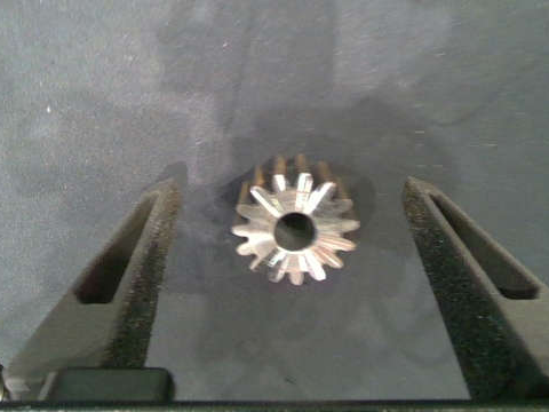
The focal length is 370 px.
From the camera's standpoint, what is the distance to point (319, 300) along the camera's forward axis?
167mm

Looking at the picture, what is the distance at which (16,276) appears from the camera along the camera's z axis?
16.2 cm

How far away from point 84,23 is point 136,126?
0.124 feet

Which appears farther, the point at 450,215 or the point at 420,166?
the point at 420,166

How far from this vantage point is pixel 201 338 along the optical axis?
0.175m

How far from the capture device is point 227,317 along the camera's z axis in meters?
0.171

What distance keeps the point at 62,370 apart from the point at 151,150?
0.307ft

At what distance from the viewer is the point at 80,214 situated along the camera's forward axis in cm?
15.0

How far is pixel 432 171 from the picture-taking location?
0.143 metres

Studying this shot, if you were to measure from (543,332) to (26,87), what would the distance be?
167 mm

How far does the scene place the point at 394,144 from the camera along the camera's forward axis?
13.9 centimetres

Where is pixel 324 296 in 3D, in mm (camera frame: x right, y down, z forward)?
(22, 40, 166)

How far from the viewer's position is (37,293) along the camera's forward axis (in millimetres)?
165

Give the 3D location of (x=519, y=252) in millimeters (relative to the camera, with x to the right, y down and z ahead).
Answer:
(101, 19, 157)

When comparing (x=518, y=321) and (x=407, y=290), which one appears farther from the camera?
(x=407, y=290)

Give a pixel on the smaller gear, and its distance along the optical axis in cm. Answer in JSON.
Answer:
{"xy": [293, 232], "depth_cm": 12.5}

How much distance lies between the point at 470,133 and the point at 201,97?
0.098m

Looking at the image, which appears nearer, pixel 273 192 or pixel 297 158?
pixel 273 192
